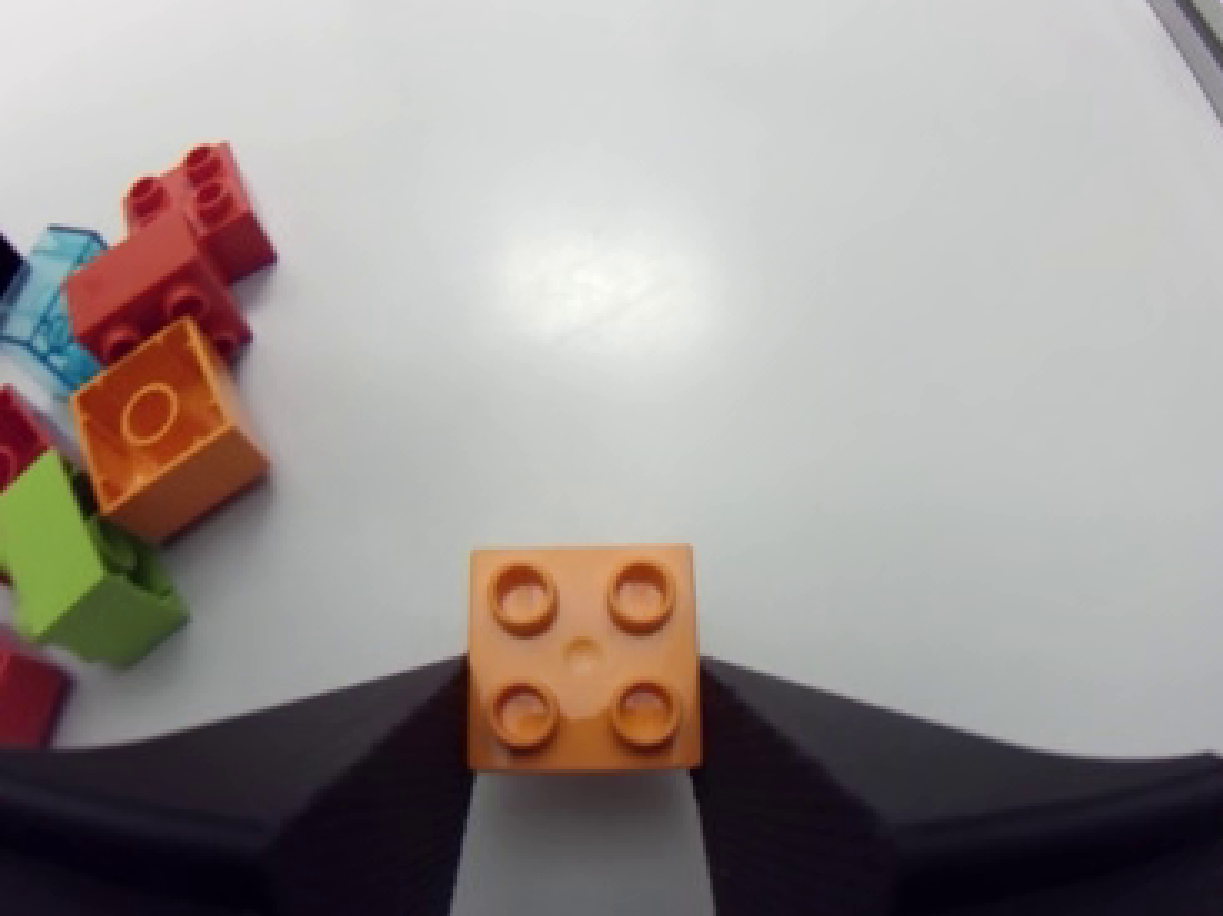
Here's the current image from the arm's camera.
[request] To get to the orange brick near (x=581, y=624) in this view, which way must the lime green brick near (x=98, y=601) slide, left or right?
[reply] right
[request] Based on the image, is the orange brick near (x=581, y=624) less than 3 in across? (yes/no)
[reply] Yes
